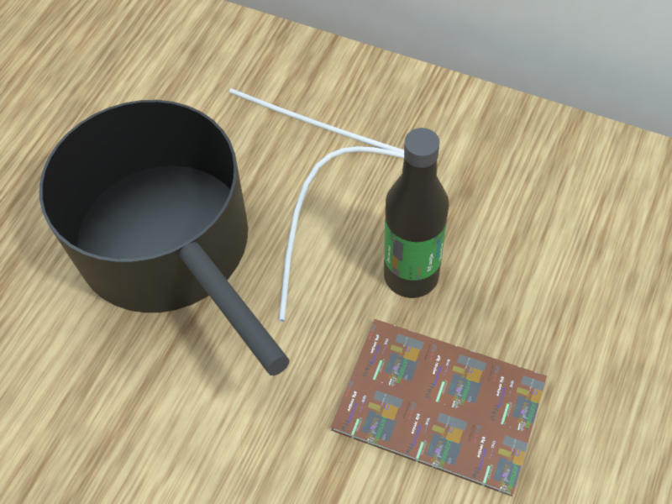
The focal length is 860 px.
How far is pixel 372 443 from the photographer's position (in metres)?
0.839

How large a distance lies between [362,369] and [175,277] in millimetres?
208

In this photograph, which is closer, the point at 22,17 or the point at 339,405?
the point at 339,405

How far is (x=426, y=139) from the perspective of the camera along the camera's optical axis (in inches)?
28.98

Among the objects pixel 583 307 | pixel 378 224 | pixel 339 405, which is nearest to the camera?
pixel 339 405

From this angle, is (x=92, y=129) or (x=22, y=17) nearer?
(x=92, y=129)

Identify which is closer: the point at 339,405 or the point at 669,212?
the point at 339,405

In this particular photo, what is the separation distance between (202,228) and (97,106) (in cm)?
23.5

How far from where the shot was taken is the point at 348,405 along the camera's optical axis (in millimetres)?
849

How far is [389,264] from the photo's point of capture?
0.884m

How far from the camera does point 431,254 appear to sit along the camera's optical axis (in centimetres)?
84.7

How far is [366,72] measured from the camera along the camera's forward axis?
1083 millimetres

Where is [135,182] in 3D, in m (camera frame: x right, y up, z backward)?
(-0.233, 0.081, -1.004)

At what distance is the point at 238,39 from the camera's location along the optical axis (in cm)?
112.0

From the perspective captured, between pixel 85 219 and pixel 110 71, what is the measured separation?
0.226 m

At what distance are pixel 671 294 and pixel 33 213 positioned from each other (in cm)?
71.2

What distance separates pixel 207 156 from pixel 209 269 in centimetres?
21.3

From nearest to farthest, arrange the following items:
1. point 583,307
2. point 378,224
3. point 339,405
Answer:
point 339,405 → point 583,307 → point 378,224

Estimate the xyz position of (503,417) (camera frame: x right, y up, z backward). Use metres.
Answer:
(0.162, -0.161, -0.837)

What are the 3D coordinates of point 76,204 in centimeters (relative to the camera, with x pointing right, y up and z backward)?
(-28.8, 5.3, -95.9)

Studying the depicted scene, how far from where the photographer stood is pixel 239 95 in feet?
3.493

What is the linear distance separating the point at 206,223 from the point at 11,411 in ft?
0.931

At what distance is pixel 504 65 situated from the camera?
1.131 meters
